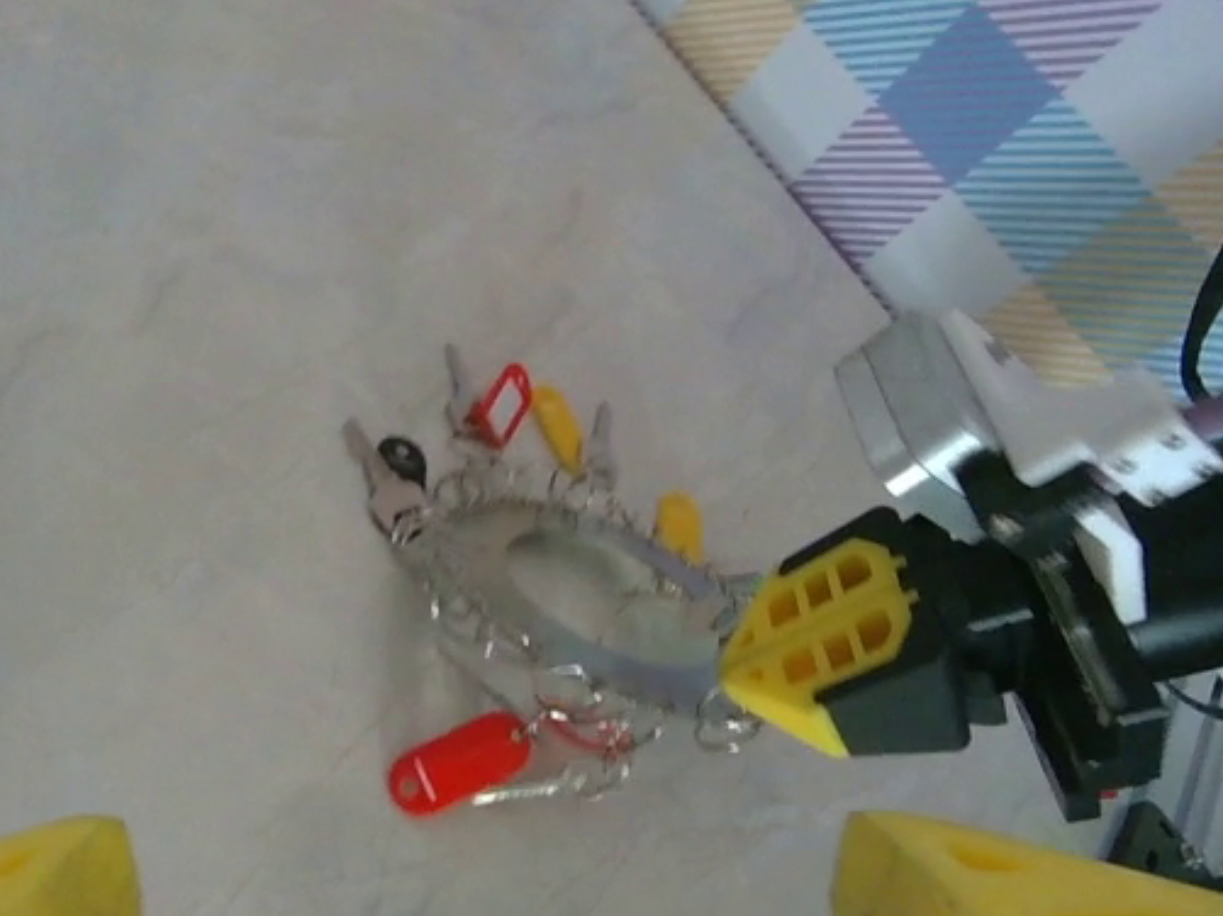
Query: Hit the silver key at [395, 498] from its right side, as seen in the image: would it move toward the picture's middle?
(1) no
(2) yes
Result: (1) no
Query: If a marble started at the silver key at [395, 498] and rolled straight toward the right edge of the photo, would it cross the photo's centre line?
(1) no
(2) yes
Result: (2) yes
